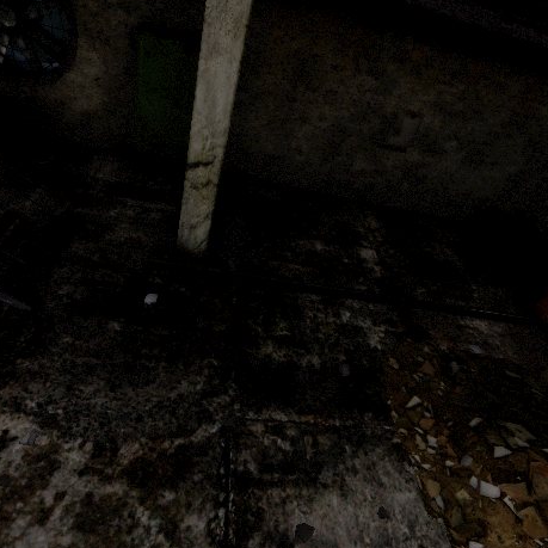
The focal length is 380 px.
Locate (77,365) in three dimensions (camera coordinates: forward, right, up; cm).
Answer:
(421, -221, -102)

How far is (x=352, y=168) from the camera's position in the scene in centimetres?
849

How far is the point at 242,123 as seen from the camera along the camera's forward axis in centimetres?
766

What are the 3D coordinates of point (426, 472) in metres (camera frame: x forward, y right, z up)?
(4.40, 1.71, -2.22)

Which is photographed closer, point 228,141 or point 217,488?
point 217,488

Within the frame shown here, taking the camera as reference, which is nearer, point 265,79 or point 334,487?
point 334,487

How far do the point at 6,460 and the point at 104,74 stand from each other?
21.1 feet

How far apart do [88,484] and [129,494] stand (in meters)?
0.38

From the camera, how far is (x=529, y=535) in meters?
3.80

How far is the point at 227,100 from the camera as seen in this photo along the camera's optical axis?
4495mm

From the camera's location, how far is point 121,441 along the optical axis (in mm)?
3771

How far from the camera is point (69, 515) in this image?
127 inches

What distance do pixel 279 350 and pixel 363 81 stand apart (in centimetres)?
541

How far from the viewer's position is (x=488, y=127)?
26.4 ft

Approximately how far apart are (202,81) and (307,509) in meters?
4.69

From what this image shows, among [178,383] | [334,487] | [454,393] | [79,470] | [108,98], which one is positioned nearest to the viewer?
[79,470]

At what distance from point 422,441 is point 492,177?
675 centimetres

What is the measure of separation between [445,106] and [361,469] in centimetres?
695

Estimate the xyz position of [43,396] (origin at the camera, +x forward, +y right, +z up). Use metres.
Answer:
(3.87, -2.38, -1.26)

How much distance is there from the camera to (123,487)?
349 centimetres

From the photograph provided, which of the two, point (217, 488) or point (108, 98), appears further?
point (108, 98)

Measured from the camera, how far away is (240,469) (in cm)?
388

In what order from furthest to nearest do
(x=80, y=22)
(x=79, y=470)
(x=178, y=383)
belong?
1. (x=80, y=22)
2. (x=178, y=383)
3. (x=79, y=470)
